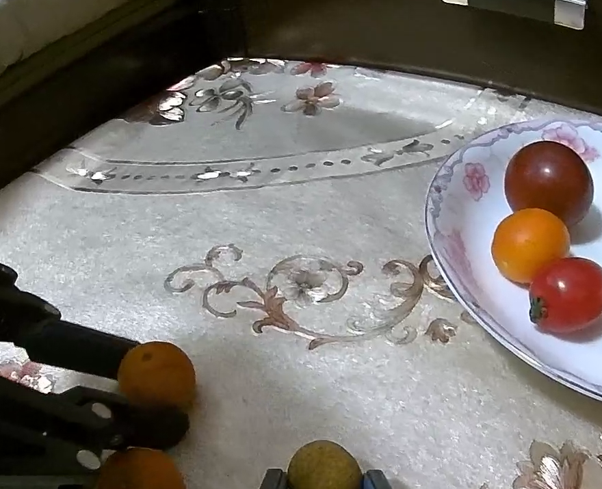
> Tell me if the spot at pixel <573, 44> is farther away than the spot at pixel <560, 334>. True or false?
True
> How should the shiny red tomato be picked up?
Gently, without squeezing hard.
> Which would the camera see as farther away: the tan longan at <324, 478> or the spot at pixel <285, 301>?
The spot at pixel <285, 301>
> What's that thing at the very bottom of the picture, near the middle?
It's a small, round, yellowish-brown ball that looks like a fruit.
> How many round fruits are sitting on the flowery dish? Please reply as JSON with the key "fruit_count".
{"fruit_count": 3}
